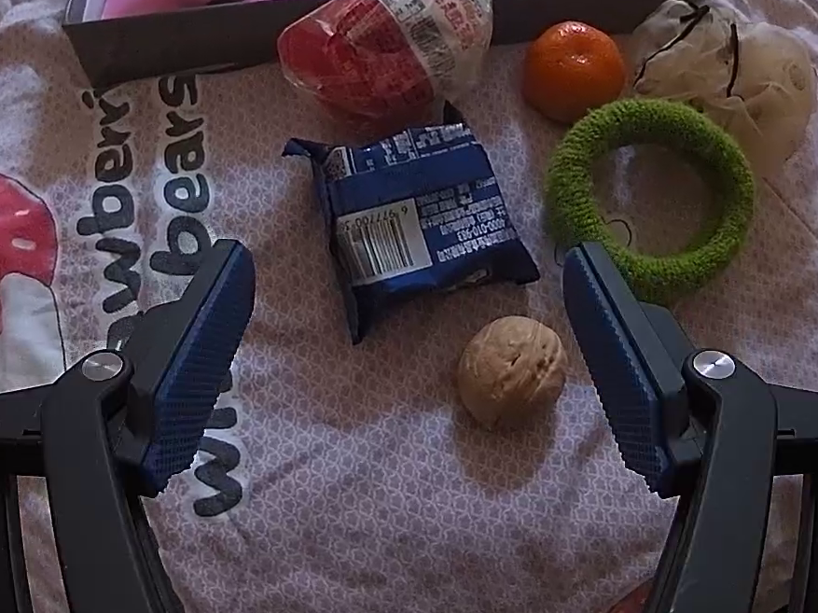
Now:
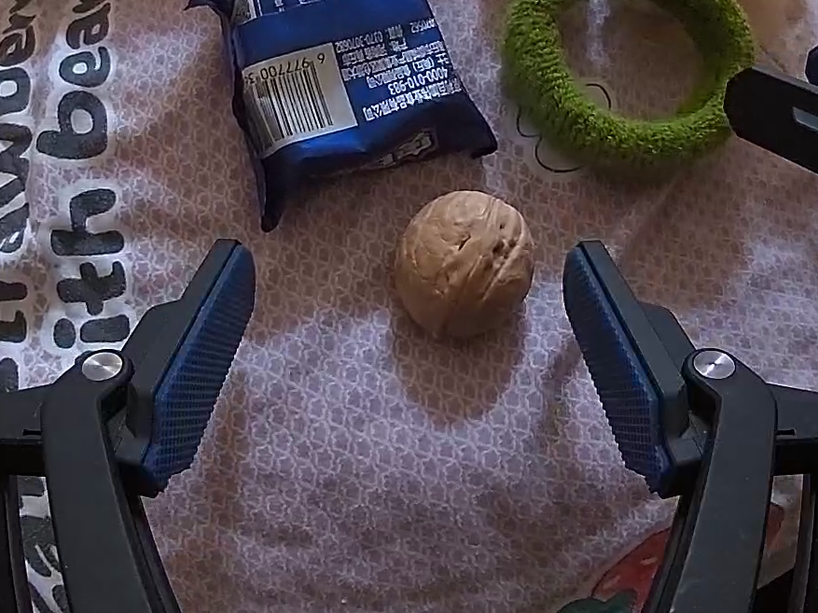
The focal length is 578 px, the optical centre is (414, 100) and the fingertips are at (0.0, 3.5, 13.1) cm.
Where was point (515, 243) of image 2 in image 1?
[553, 360]
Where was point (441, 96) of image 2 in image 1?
[499, 242]
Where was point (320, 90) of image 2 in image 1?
[403, 237]
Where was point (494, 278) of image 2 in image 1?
[538, 386]
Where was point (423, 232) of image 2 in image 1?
[483, 351]
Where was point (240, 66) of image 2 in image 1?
[336, 213]
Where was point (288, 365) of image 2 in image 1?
[372, 449]
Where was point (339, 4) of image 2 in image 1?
[419, 165]
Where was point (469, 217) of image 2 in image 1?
[520, 340]
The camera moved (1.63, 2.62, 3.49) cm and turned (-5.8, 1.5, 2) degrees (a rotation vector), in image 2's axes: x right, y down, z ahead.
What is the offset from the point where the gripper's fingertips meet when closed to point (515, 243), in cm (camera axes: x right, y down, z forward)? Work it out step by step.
Same point in image 1: (553, 360)
Lens distortion: too large to triangulate
Depth ≈ 12.7 cm
Right of the camera ≈ 2.3 cm
Down from the camera ≈ 3.3 cm
From the fingertips = (right, down, depth) - fingertips = (2.3, 3.3, 12.7) - (0.0, 3.5, 13.1) = (2.3, -0.2, -0.4) cm
Between the fingers? maybe
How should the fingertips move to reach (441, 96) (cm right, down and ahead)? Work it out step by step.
Same point in image 1: (499, 242)
Lens distortion: small
With the camera's turn undone = (499, 242) rotated by (5.8, -1.5, -2) degrees = (486, 178)
Disparity in y = 178 - 96 = 82 px
Pixels from centre = 178 - 100 = 78 px
Depth = (focal length × move down - pixels from centre × move ahead) / disparity = (578 × 2.62 - 78 × 3.49) / 82 = (1514.36 - 272.22) / 82 = 1242.14 / 82 = 15.1 cm
Right of the camera = (x - centre x) × depth / focal length = (441 - 414) × 15.1 / 578 = 0.7 cm
Down from the camera = (y - centre y) × depth / focal length = (96 - 100) × 15.1 / 578 = -0.1 cm
From the fingertips = (right, down, depth) - fingertips = (0.7, -0.1, 15.1) - (0.0, 3.5, 13.1) = (0.7, -3.6, 2.0) cm
Between the fingers? no
